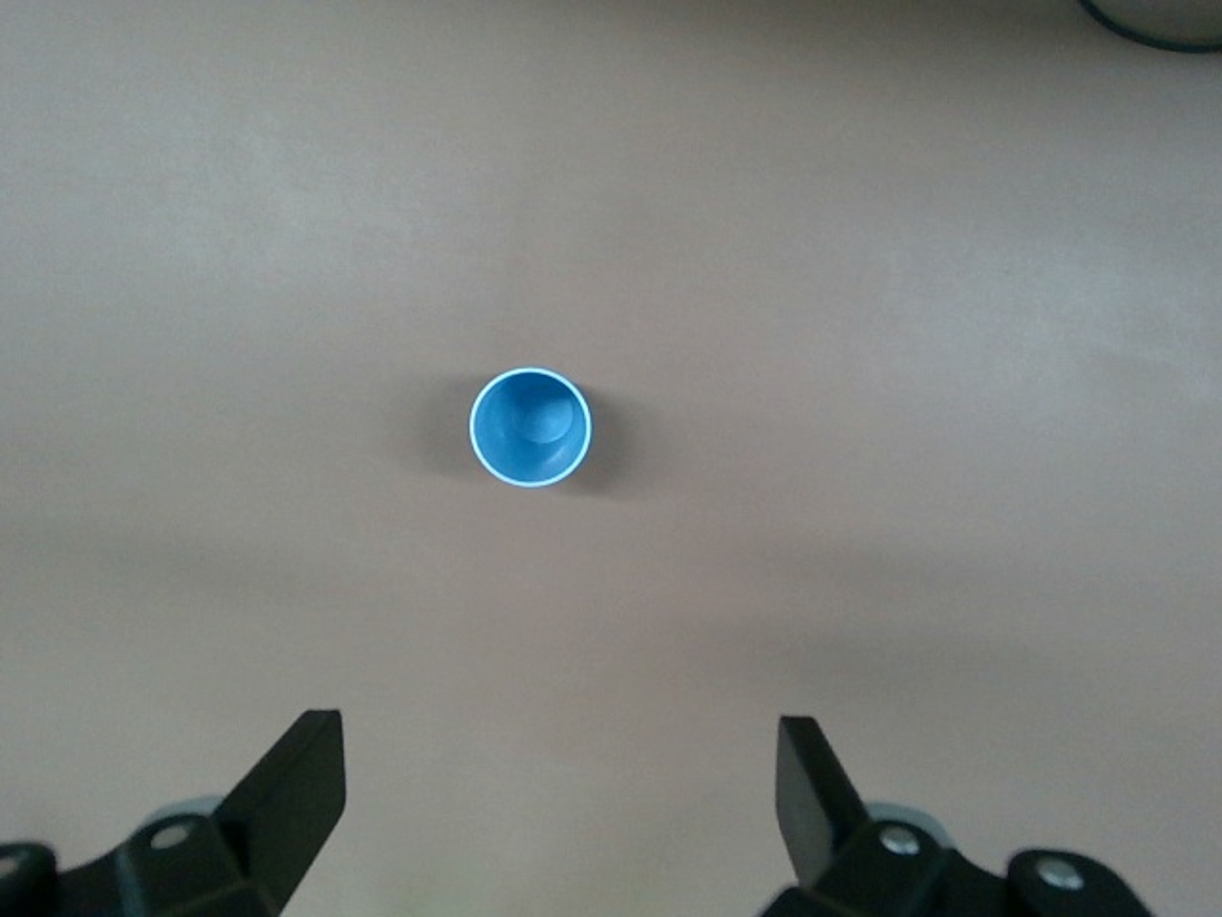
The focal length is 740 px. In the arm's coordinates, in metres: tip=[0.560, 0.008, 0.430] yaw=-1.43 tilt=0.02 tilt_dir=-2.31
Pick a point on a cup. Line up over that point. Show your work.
Cup: at (529, 426)
Going straight down, the gripper lands at: (590, 465)
Gap right in the picture ≈ -0.047 m
Gap up in the picture ≈ 0.032 m
Picture right, in the arm's axes = (cos(yaw), sin(yaw)) = (cos(-1.43), sin(-1.43)) = (0.140, -0.990)
Picture up, in the arm's axes = (-sin(yaw), cos(yaw)) = (0.990, 0.140)
Move = gap right · picture right + gap up · picture up = -0.047 · (0.140, -0.990) + 0.032 · (0.990, 0.140) = (0.025, 0.051) m
Goal = tip + move = (0.560, 0.008) + (0.025, 0.051) = (0.585, 0.059) m
Length of the move = √(0.025² + 0.051²) = 0.057 m
Lined up before the move (within 0.02 m)? 0.057 ≥ 0.02, so no
